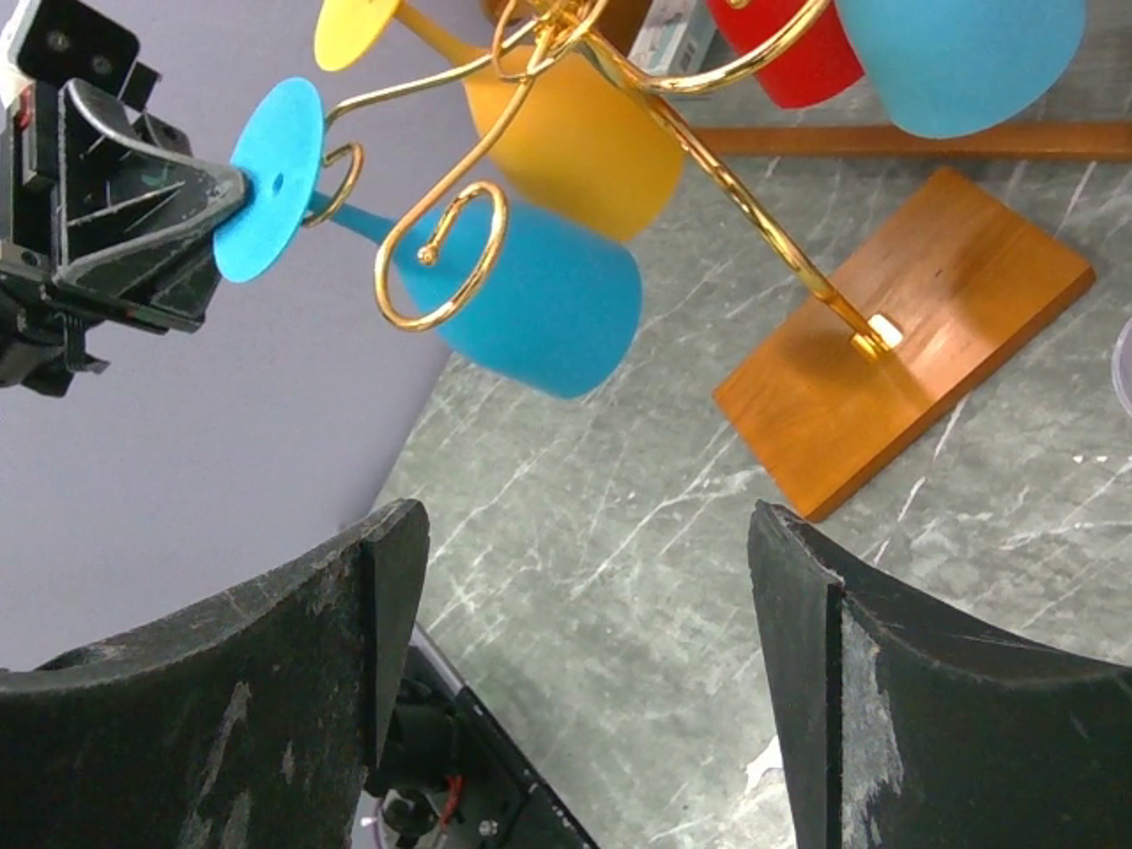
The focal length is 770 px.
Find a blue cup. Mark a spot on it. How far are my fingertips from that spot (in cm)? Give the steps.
Where the fingertips would meet: at (587, 517), depth ≈ 14.9 cm
Blue cup: at (964, 61), depth ≈ 27.3 cm
Forward = object depth - fingertip depth = 27.3 - 14.9 = 12.4 cm
Right of the fingertips ≈ 13.1 cm
Down from the fingertips ≈ -14.8 cm
Distance = sqrt(forward^2 + right^2 + down^2) = sqrt(12.4^2 + 13.1^2 + (-14.8)^2) = 23.3 cm
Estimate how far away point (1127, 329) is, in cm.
21.6
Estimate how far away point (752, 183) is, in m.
0.608
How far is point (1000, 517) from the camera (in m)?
0.418
